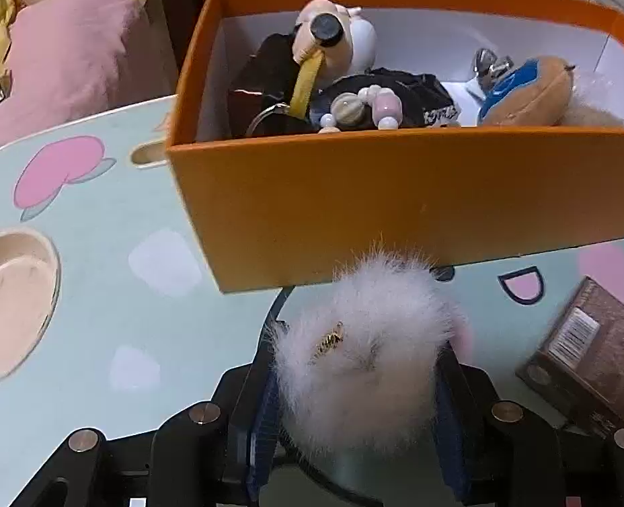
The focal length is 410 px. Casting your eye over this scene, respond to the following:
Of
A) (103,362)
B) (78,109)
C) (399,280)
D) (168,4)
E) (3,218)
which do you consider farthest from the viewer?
(168,4)

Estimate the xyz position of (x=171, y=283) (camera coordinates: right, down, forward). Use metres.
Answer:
(-0.053, 0.012, 0.150)

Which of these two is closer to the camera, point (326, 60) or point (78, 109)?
point (326, 60)

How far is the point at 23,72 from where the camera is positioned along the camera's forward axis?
43.6 cm

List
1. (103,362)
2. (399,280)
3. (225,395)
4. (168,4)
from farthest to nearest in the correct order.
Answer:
(168,4) → (103,362) → (399,280) → (225,395)

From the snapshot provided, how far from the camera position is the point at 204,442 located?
2.87 inches

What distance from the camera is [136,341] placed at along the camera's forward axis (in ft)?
0.446

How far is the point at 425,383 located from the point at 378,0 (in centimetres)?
17.7

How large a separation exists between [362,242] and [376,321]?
31mm

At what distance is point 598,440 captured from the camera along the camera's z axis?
0.065 metres

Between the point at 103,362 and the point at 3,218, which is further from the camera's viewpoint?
the point at 3,218

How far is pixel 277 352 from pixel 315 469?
0.130 ft

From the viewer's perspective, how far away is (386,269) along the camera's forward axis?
116 millimetres

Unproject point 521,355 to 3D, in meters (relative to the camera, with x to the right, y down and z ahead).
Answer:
(0.071, 0.036, 0.127)

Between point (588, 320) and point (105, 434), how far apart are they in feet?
0.530

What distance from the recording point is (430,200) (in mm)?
112

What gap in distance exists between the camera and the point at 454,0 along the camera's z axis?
17.7 centimetres

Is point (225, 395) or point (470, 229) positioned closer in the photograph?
point (225, 395)

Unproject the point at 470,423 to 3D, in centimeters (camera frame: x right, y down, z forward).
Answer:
(3.1, 3.5, 7.4)

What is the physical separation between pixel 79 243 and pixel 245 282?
0.276 feet

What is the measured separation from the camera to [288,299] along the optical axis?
0.144m

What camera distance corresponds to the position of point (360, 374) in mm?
98

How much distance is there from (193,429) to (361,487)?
0.058 meters
